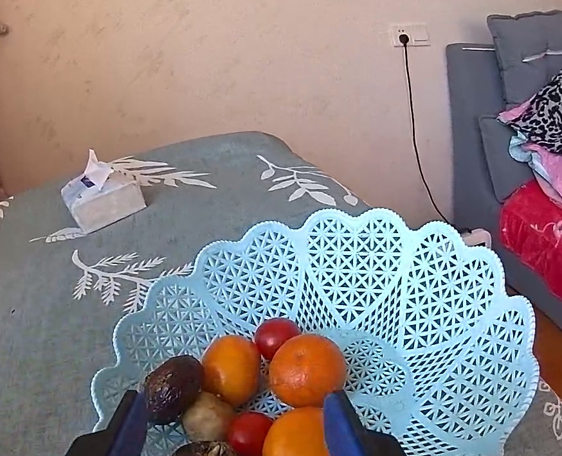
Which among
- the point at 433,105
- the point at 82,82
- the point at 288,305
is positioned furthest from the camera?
the point at 433,105

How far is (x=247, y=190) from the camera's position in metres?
0.492

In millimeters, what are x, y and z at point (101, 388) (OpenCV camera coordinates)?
(-89, 78, 170)

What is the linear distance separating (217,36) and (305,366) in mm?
1243

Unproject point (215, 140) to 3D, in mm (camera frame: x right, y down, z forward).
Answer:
(-110, -152, 667)

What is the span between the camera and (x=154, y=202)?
50.8 cm

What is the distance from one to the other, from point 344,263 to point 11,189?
4.324 feet

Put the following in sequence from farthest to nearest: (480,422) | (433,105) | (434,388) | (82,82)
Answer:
(433,105), (82,82), (434,388), (480,422)

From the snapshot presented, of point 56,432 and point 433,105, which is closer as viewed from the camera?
point 56,432

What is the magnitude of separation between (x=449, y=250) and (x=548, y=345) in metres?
1.233

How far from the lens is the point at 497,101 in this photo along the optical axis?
1362mm

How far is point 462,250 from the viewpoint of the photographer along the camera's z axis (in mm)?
207

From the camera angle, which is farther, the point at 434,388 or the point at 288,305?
the point at 288,305

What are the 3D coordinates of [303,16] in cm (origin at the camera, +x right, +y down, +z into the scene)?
(9.6, -73.7, 123.0)

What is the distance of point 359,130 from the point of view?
1437 mm

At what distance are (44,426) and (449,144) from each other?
1692 millimetres

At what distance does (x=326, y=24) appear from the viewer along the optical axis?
4.130ft

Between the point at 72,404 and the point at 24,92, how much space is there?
48.53 inches

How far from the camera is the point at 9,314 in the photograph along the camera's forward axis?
1.076 feet

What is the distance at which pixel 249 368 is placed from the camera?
197 mm

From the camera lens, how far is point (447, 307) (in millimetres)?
208

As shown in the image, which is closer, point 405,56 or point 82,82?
point 82,82

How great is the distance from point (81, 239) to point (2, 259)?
0.438ft
